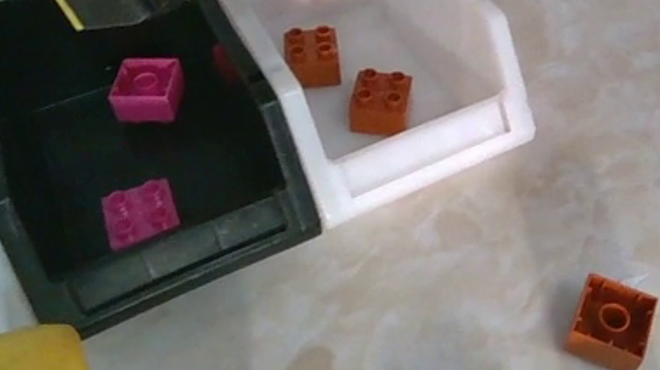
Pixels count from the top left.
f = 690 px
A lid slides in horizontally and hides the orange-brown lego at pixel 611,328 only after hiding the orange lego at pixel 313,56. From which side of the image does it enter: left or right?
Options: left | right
left
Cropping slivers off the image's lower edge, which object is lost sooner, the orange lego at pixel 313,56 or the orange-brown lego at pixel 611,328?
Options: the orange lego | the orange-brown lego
the orange-brown lego
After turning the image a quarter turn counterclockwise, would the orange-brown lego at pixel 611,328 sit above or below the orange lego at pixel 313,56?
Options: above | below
above
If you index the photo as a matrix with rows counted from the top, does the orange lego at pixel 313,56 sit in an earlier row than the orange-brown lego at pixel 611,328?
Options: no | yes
yes
